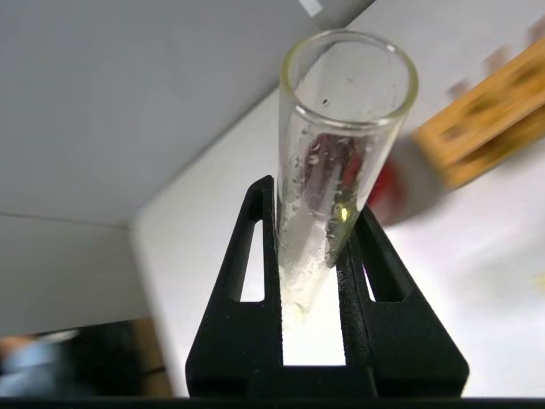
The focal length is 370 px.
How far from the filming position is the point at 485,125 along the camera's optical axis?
0.240 meters

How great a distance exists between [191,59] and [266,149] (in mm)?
132

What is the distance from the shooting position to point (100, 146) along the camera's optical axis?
41.9 cm

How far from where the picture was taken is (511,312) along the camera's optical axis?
28.9cm

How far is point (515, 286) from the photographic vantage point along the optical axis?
0.952 ft

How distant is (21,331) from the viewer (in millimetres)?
731

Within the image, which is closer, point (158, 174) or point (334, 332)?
point (334, 332)

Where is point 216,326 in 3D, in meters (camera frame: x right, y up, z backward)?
(-0.012, -0.026, -0.078)

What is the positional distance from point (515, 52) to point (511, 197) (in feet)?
0.415

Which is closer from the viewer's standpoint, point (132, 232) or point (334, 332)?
point (334, 332)

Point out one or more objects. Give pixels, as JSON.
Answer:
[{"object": "clear test tube", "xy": [333, 170]}]

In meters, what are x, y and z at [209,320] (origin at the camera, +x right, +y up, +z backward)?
(-0.013, -0.025, -0.079)

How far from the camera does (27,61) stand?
1.009 ft

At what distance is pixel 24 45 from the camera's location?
297 millimetres

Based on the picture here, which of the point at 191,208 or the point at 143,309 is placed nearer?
the point at 191,208

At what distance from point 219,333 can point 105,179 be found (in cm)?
44.9

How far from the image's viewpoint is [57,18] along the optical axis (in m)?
0.290

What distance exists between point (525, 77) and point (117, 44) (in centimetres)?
32.3
